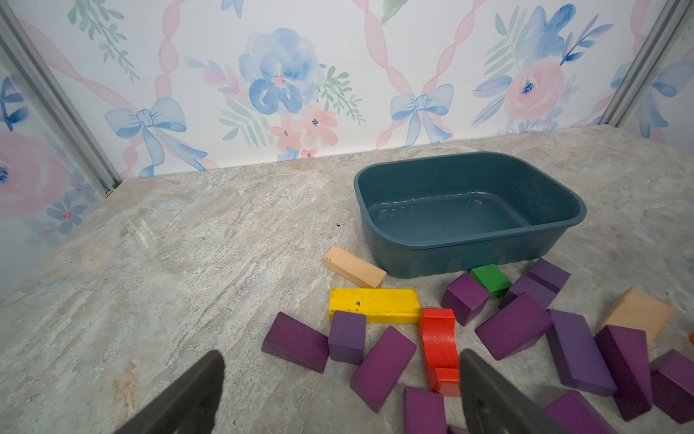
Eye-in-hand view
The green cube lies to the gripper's right.
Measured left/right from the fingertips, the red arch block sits 0.084 m right.
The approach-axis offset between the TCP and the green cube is 0.139 m.
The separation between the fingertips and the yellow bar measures 0.152 m.
